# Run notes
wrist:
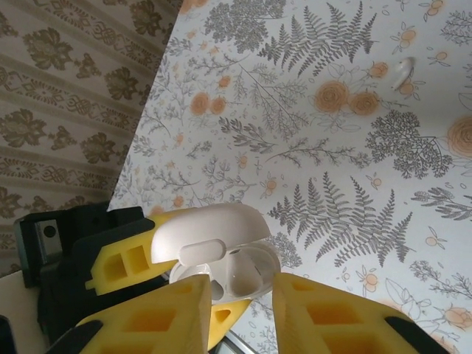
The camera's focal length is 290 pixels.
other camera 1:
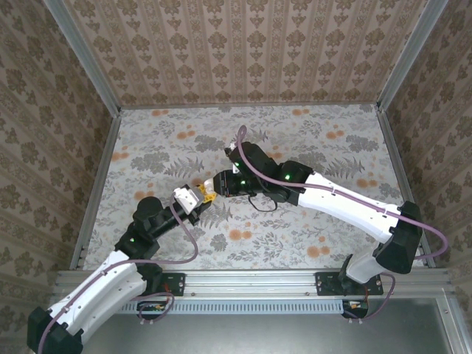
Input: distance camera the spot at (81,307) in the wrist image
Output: Maybe 5.2 inches.
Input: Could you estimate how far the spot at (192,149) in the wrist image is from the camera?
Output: It's roughly 18.4 inches from the lens.
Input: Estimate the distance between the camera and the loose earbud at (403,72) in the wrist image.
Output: Somewhere near 12.0 inches.
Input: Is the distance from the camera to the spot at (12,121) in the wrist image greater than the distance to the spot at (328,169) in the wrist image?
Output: Yes.
